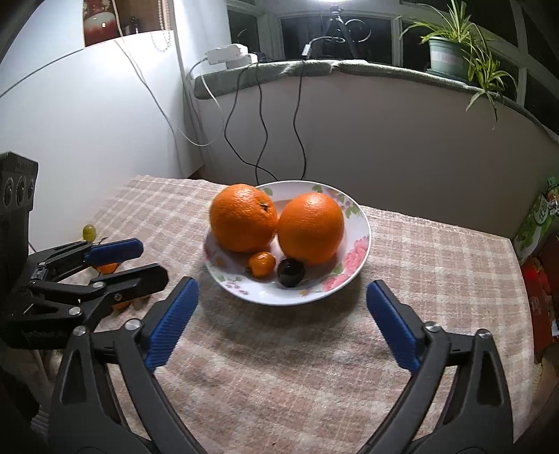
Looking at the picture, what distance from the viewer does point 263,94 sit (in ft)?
1.587

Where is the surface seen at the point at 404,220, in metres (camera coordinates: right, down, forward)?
(0.169, -0.001, 0.262)

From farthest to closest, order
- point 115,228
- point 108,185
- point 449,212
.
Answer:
point 449,212
point 108,185
point 115,228

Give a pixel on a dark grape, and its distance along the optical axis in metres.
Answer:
[291, 272], 0.188 metres

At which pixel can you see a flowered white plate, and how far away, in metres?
(360, 265), 0.178 metres

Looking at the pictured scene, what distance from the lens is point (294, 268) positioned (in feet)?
0.621

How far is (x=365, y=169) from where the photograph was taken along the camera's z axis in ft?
1.751

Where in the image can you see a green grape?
[89,232]

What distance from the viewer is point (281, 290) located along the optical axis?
0.183 metres

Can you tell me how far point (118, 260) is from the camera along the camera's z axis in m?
0.152

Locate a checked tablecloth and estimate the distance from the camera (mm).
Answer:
(280, 367), 149 mm

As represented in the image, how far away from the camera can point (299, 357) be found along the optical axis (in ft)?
0.505

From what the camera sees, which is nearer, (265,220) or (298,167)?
(265,220)

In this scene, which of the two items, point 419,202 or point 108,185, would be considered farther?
point 419,202

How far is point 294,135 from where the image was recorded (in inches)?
21.36

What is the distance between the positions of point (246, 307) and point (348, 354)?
0.106 meters

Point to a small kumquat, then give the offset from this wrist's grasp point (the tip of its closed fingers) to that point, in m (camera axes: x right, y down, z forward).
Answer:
[261,264], offset (-0.020, 0.005, 0.075)

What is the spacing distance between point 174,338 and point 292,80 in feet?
1.771

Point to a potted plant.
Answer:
(451, 52)

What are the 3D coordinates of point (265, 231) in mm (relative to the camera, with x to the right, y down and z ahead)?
(-15, 11, 211)

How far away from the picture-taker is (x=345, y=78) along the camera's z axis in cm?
40.2

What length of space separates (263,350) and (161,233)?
0.228m

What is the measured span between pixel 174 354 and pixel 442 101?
0.644 meters
